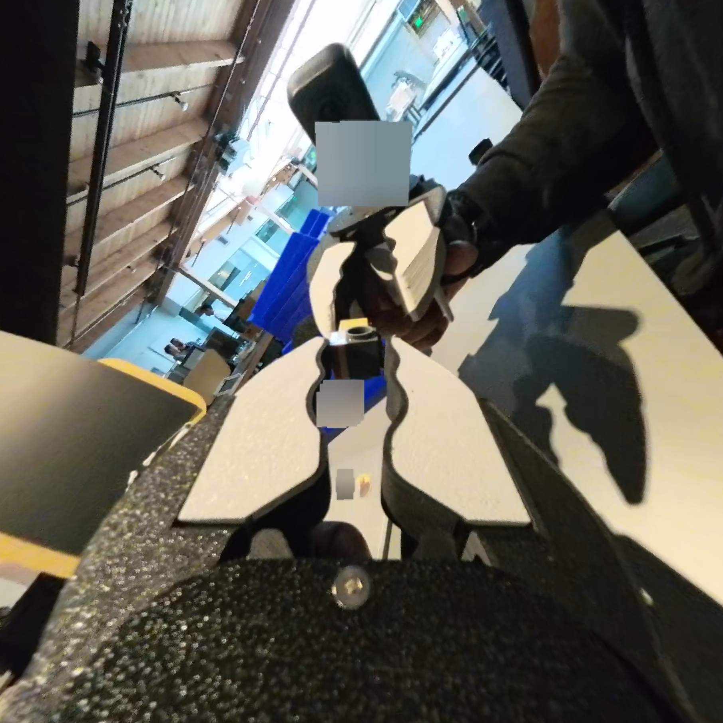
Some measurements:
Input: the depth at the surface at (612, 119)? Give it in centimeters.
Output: 28.6
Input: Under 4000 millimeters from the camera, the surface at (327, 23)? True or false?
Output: false
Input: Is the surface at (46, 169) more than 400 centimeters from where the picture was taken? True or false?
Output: false
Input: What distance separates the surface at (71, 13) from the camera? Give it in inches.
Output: 62.4
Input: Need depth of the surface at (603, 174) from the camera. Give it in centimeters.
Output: 30.8
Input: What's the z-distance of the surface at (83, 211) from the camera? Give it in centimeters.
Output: 428.9
